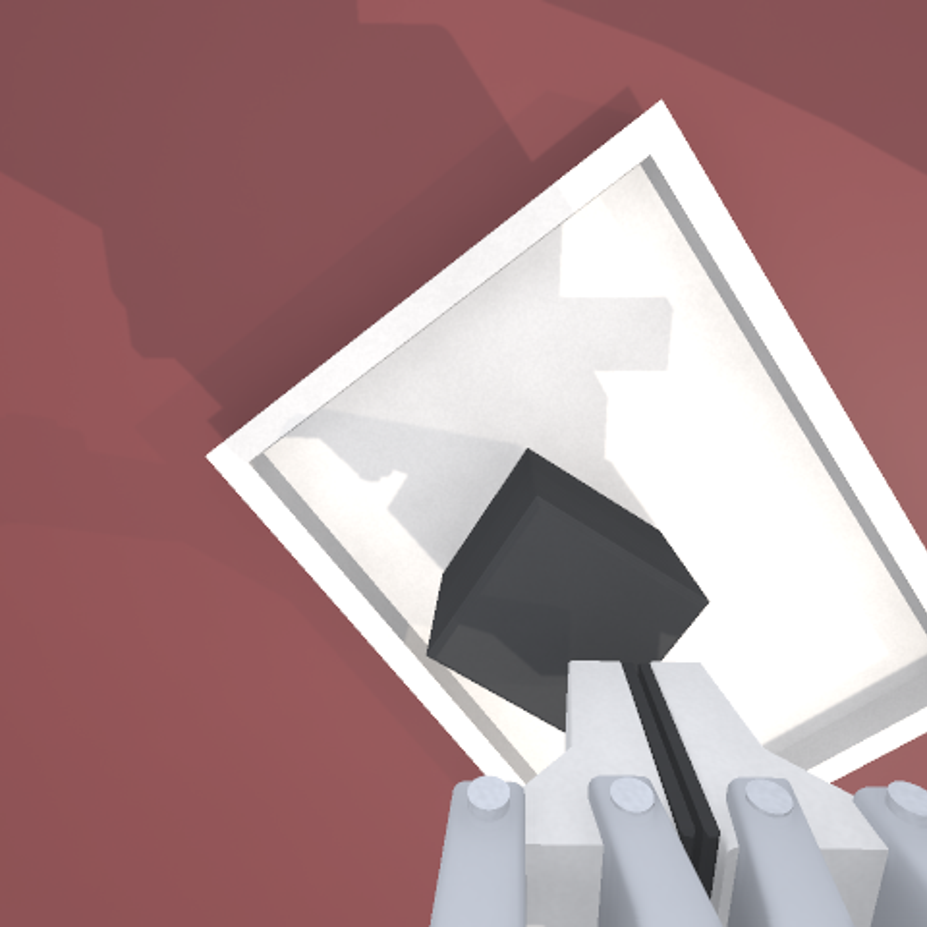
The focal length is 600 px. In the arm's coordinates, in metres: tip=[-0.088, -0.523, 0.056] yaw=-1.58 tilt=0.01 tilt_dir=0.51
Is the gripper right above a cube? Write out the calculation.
Cube: pixel (557, 589)
Spot straight below the gripper: (619, 663)
Gap right in the picture ≈ -0.011 m
Gap up in the picture ≈ 0.014 m
Picture right, in the arm's axes = (cos(yaw), sin(yaw)) = (cos(-1.58), sin(-1.58)) = (-0.009, -1.000)
Picture up, in the arm's axes = (-sin(yaw), cos(yaw)) = (1.000, -0.009)
Move = gap right * picture right + gap up * picture up = -0.011 * (-0.009, -1.000) + 0.014 * (1.000, -0.009) = (0.014, 0.011) m
Goal = tip + move = (-0.088, -0.523) + (0.014, 0.011) = (-0.074, -0.512) m
Length of the move = sqrt(0.014^2 + 0.011^2) = 0.018 m
Lined up (within 0.02 m)? 0.018 < 0.02, so yes
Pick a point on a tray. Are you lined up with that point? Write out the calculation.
Tray: pixel (647, 421)
Spot straight below the gripper: (619, 663)
Gap right in the picture ≈ 0.011 m
Gap up in the picture ≈ 0.036 m
Picture right, in the arm's axes = (cos(yaw), sin(yaw)) = (cos(-1.58), sin(-1.58)) = (-0.009, -1.000)
Picture up, in the arm's axes = (-sin(yaw), cos(yaw)) = (1.000, -0.009)
Move = gap right * picture right + gap up * picture up = 0.011 * (-0.009, -1.000) + 0.036 * (1.000, -0.009) = (0.036, -0.011) m
Goal = tip + move = (-0.088, -0.523) + (0.036, -0.011) = (-0.052, -0.534) m
Length of the move = sqrt(0.036^2 + (-0.011)^2) = 0.038 m
Lined up (within 0.02 m)? 0.038 >= 0.02, so no
